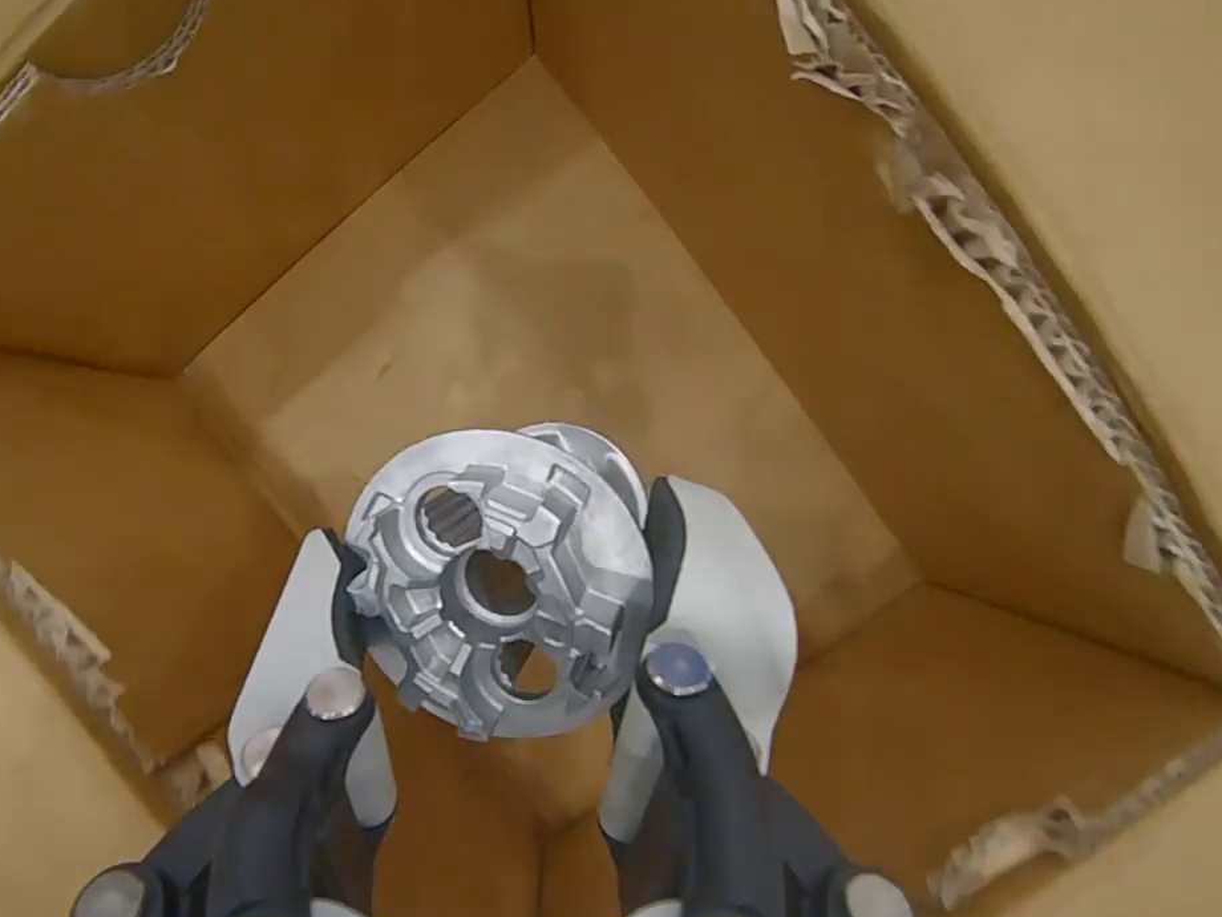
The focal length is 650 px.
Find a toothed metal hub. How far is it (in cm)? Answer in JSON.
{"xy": [505, 584], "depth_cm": 12.7}
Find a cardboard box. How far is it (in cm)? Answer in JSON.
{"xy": [930, 180], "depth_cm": 13.6}
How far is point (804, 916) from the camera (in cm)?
6.9
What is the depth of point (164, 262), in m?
0.233
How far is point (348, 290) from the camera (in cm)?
29.7
